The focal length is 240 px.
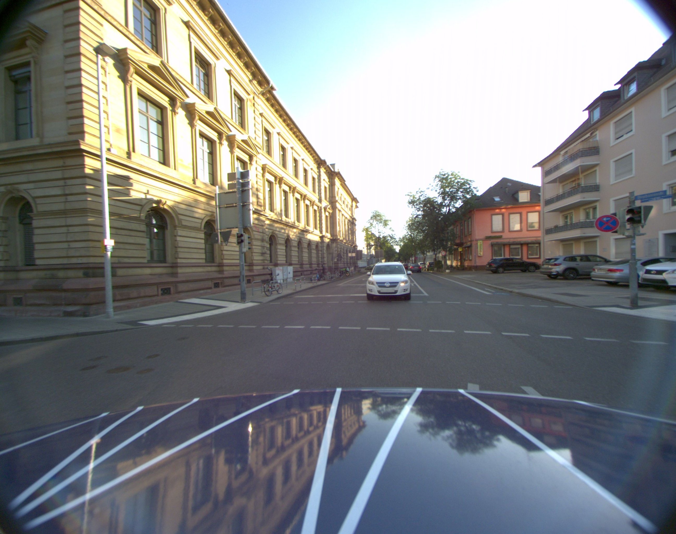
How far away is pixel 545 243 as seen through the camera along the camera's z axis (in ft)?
79.3

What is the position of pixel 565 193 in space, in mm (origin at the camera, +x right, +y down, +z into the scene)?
(18528, -6241, 19475)

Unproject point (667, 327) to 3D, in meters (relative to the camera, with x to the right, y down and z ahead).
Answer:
(8.07, 1.43, 5.84)

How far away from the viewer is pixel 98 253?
837 centimetres

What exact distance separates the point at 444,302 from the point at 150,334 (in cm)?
1018

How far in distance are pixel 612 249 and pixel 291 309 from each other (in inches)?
884

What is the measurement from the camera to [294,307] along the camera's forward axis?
10.3 meters

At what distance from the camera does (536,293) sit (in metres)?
11.6

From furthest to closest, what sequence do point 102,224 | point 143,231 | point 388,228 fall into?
point 388,228, point 143,231, point 102,224

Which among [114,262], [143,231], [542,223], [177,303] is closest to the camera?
[114,262]

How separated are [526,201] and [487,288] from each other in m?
23.6

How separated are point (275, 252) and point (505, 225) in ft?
95.2

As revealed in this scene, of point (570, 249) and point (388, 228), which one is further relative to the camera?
point (388, 228)

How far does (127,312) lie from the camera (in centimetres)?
898

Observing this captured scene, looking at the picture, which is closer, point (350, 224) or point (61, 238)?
point (61, 238)

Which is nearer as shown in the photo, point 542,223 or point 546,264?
point 546,264

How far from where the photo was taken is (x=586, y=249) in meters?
19.1

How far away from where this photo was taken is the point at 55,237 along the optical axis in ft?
27.2

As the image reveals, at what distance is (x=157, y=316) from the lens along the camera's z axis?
8.69 metres

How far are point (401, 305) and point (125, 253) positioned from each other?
35.7 ft

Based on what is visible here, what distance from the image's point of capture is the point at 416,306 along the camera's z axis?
353 inches

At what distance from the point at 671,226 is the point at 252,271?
2504cm

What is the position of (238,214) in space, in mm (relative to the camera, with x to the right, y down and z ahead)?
(-4703, -2575, 11056)
